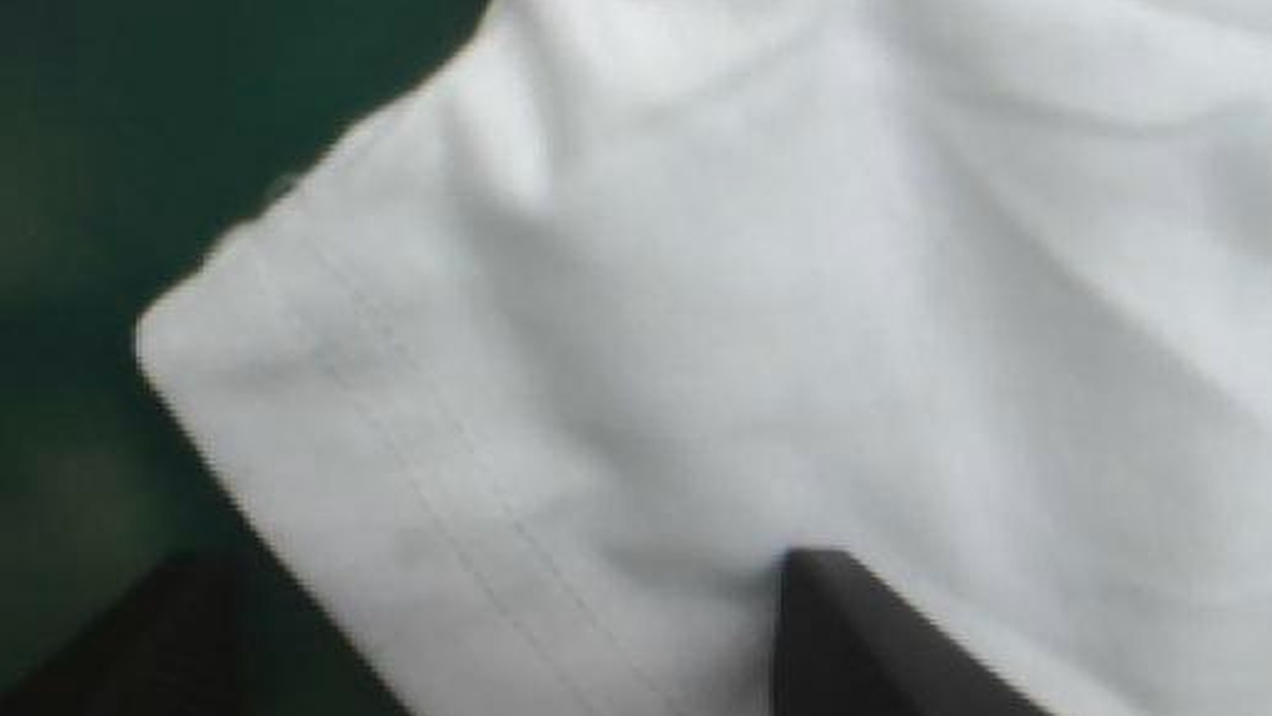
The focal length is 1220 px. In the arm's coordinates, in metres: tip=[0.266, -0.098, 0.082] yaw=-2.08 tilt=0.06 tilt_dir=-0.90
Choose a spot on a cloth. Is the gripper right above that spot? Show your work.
Cloth: at (846, 194)
Spot straight below the gripper: (519, 634)
Offset right in the image ≈ 0.031 m
Offset up in the image ≈ 0.043 m
Image right, in the arm's axes = (cos(yaw), sin(yaw)) = (cos(-2.08), sin(-2.08)) = (-0.487, -0.873)
Image up, in the arm's axes = (-sin(yaw), cos(yaw)) = (0.873, -0.487)
Move = offset right · image right + offset up · image up = 0.031 · (-0.487, -0.873) + 0.043 · (0.873, -0.487) = (0.022, -0.048) m
New position = tip + move = (0.266, -0.098) + (0.022, -0.048) = (0.288, -0.146) m
Length of the move = √(0.022² + (-0.048)²) = 0.053 m
Lined up (within 0.02 m)? 0.053 ≥ 0.02, so no
